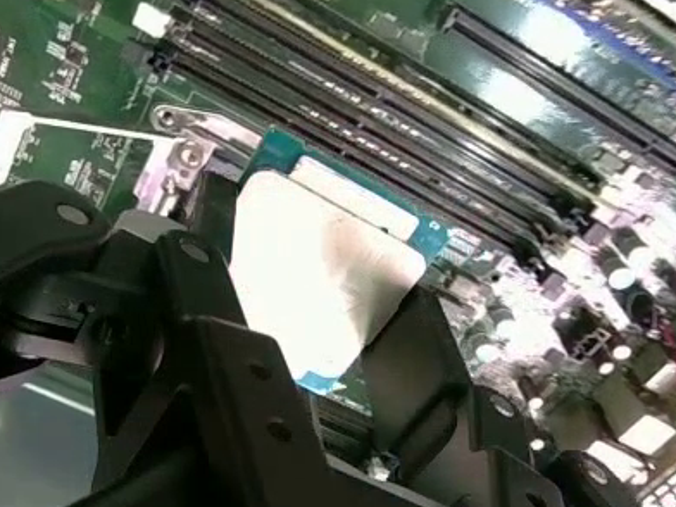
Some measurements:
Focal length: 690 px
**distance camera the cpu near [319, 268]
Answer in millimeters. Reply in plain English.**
Relative to the camera, the cpu near [319, 268] sits at a depth of 150 mm.

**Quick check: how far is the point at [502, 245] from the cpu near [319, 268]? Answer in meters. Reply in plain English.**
The direct distance between the point at [502, 245] and the cpu near [319, 268] works out to 0.108 m.

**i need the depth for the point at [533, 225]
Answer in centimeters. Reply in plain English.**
The z-distance from the camera to the point at [533, 225] is 23.7 cm.

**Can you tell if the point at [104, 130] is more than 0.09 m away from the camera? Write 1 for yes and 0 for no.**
1

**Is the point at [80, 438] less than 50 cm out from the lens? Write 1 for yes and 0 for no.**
1

